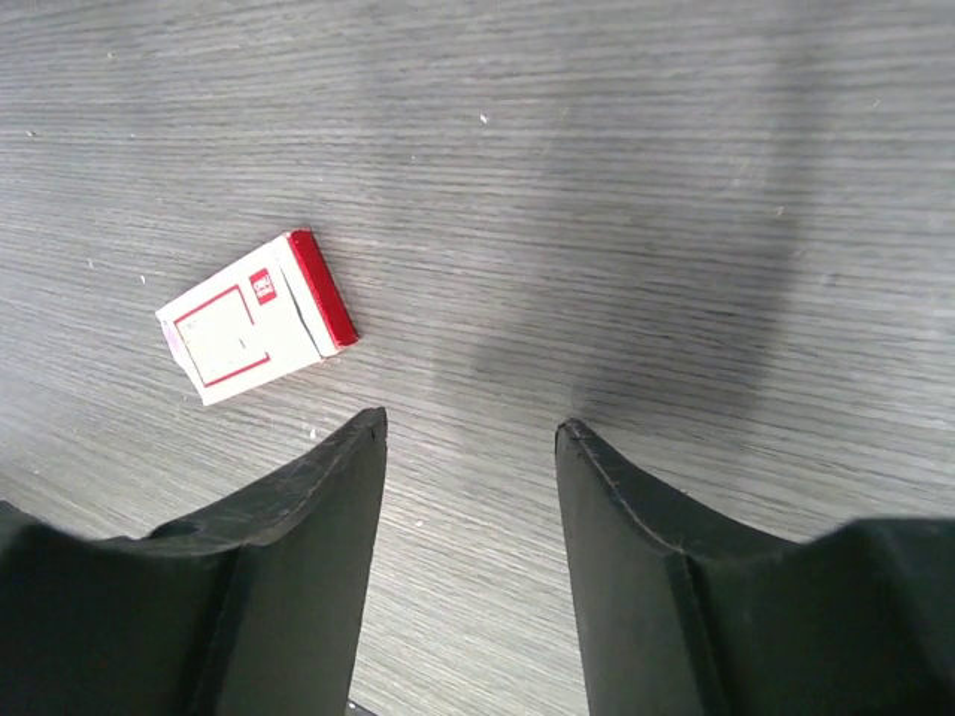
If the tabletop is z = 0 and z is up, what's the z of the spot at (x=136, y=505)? 0.0 inches
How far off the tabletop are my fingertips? 0.7 inches
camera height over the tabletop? 5.3 inches
